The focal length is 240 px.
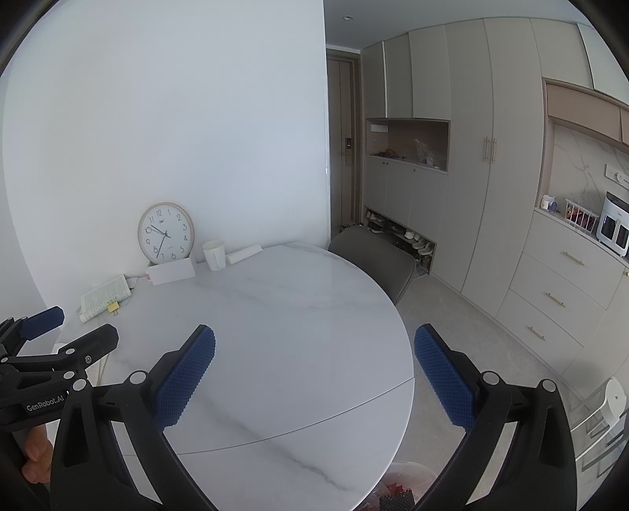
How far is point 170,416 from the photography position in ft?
0.211

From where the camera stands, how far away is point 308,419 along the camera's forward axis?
0.401 meters

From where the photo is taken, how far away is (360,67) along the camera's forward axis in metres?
2.103

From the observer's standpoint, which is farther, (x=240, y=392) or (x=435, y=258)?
(x=435, y=258)

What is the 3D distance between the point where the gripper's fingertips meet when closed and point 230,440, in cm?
41.4

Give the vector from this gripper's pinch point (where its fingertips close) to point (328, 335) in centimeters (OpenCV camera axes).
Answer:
(3.6, 16.0, 47.6)

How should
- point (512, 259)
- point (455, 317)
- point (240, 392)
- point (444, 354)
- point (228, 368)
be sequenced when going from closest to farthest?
1. point (444, 354)
2. point (240, 392)
3. point (228, 368)
4. point (512, 259)
5. point (455, 317)

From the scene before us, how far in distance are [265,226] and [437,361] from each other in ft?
3.255

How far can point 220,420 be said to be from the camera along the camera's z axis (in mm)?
388

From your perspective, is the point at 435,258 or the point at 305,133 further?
the point at 435,258

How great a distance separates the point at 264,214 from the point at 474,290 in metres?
1.676

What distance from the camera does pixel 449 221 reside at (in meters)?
1.760

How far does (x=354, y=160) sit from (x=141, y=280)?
8.547ft

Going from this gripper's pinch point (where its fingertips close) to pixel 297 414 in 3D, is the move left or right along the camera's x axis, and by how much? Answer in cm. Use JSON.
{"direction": "left", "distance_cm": 3.4}

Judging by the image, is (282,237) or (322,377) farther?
(282,237)

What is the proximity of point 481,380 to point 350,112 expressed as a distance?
3013 mm

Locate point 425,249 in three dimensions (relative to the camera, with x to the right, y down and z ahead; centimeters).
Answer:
(104.3, -9.0, 209.7)

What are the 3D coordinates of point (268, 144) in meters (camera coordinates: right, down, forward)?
(-0.178, -0.450, 0.869)

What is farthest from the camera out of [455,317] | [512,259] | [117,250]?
[455,317]

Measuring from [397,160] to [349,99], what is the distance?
3.346 ft

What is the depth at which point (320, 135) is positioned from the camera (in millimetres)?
936

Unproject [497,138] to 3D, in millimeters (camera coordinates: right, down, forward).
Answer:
(1226, -807, 1126)

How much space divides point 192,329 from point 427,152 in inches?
90.72

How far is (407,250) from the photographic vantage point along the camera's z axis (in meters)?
2.344

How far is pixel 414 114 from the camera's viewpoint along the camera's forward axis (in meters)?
1.723

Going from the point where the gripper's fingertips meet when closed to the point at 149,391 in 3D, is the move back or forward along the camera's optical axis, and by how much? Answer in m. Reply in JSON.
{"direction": "back", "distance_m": 0.067}

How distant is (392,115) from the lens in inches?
77.69
